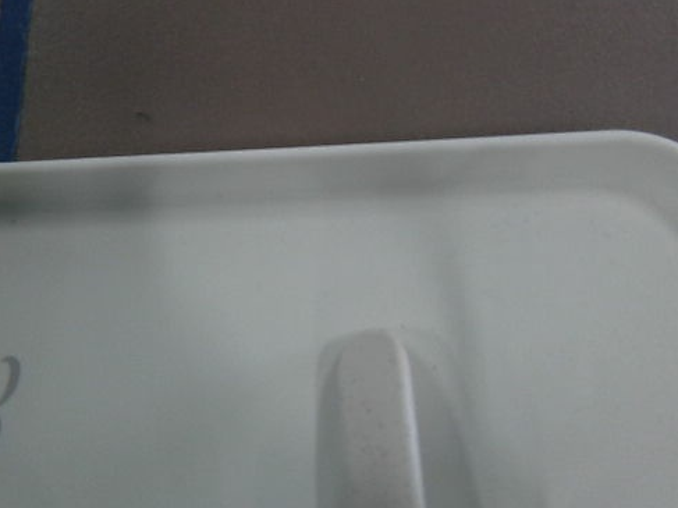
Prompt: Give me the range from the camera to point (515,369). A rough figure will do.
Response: 16 cm.

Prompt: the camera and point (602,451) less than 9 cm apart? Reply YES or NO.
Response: NO.

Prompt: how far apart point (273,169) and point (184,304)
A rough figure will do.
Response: 4 cm.

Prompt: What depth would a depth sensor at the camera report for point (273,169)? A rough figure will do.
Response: 17 cm.

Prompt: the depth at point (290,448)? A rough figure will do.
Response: 16 cm.

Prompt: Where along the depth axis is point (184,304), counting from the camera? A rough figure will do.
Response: 17 cm.

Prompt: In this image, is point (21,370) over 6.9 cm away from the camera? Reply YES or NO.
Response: YES.

